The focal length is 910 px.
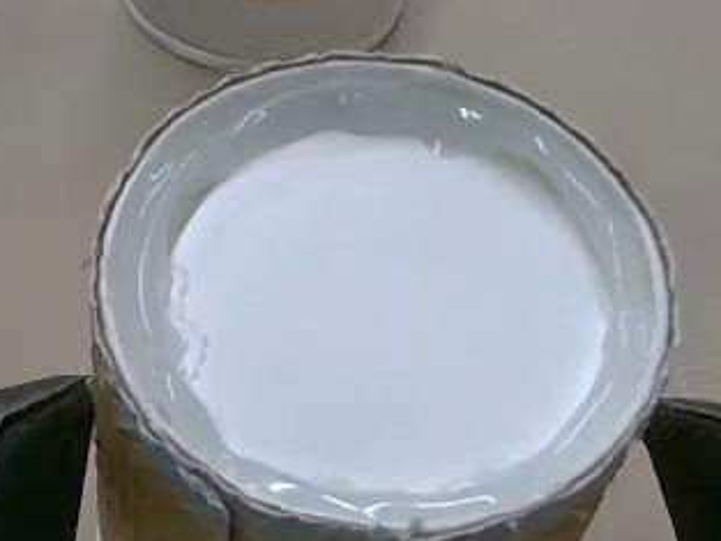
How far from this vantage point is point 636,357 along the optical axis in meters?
0.083

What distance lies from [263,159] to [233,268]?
1.4cm

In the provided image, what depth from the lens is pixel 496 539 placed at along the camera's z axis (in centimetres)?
7.4

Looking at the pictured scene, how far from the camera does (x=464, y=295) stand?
0.087 m

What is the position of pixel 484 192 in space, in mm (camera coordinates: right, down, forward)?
(13, -8, 96)

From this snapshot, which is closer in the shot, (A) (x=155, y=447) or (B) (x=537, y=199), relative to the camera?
(A) (x=155, y=447)

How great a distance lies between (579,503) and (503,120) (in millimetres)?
47

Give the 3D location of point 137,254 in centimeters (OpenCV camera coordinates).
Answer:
(-2.1, -0.1, 8.5)

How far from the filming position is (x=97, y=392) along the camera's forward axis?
8.4 centimetres

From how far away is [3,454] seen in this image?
74 mm

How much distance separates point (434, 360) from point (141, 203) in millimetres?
32

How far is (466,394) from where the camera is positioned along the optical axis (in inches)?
3.16

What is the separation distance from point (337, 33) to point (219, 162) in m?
0.125

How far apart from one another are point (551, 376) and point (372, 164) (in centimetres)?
2.9

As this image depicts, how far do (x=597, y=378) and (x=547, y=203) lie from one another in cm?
2.5

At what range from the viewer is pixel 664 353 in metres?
0.084

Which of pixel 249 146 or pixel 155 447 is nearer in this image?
pixel 155 447

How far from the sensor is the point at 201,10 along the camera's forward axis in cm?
20.0

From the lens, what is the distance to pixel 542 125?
10.8 centimetres

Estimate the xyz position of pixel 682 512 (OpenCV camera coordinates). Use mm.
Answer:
(34, 26, 96)
